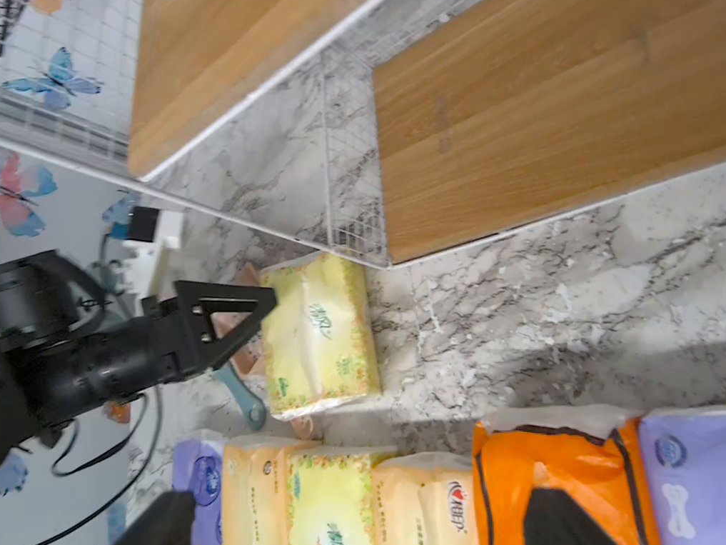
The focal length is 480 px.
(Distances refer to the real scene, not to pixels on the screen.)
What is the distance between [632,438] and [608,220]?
5.49 inches

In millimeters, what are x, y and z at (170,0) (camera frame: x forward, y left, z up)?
(249, 104, 137)

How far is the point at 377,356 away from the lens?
440 millimetres

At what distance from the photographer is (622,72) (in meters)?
0.32

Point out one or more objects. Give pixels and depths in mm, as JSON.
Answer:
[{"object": "shelf", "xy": [585, 69], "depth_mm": 341}]

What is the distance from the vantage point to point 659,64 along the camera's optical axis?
31.1 cm

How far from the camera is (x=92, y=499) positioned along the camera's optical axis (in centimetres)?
70.5

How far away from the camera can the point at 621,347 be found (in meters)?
0.32

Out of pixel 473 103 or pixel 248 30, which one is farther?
pixel 473 103

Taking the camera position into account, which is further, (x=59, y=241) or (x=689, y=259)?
(x=59, y=241)

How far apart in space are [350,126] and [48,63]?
0.49 m

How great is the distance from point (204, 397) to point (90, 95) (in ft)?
1.61

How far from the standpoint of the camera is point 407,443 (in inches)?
15.96

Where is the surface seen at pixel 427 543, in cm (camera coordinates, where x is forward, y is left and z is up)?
(32.8, -4.3, -16.7)

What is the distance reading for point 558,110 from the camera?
0.35 metres

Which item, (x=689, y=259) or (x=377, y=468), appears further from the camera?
(x=377, y=468)

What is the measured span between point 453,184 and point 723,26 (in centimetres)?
19.2

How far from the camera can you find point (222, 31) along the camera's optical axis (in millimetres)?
207
